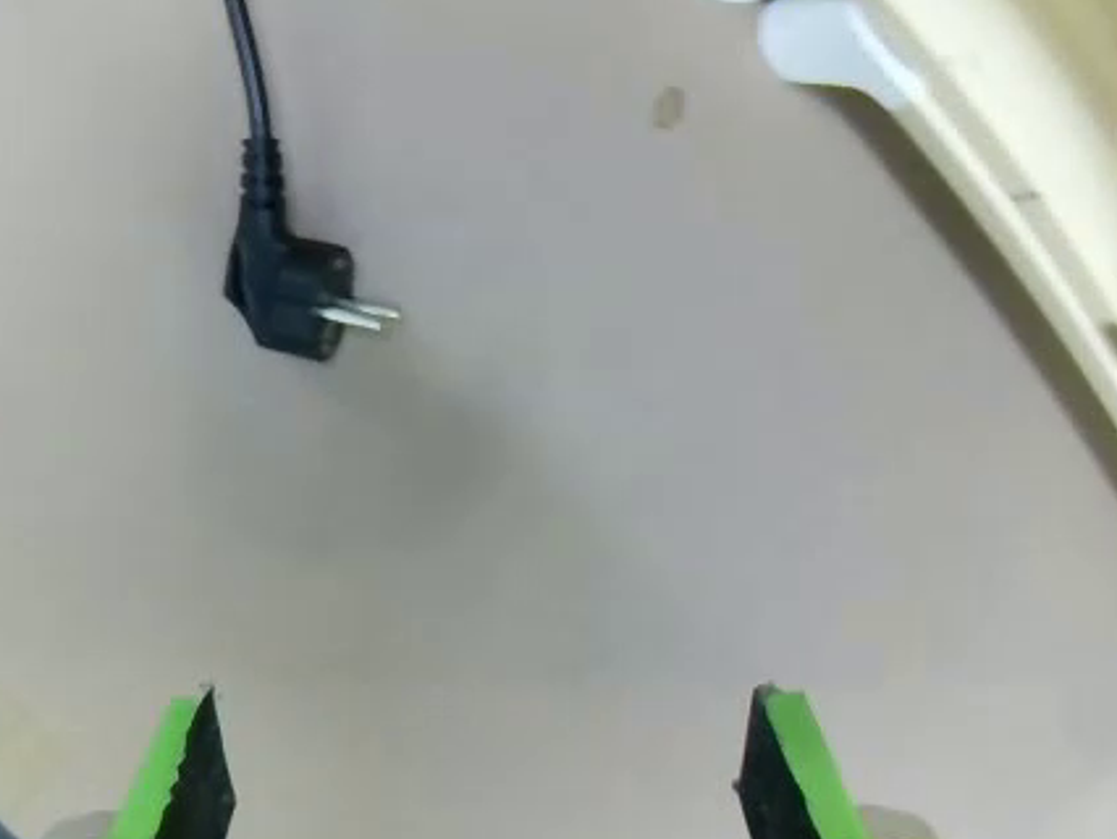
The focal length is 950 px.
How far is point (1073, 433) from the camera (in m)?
0.330
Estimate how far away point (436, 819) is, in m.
0.327
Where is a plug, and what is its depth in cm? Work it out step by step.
Location: (294, 300)
Opposite edges: (226, 298), (310, 238)
Apparent size = sqrt((310 - 226)**2 + (298 - 238)**2) = 103 px
Actual size ~ 3.2 cm
Depth = focal length * actual size / apparent size = 950 * 3.2 / 103 = 29.5 cm
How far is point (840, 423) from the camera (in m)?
0.322
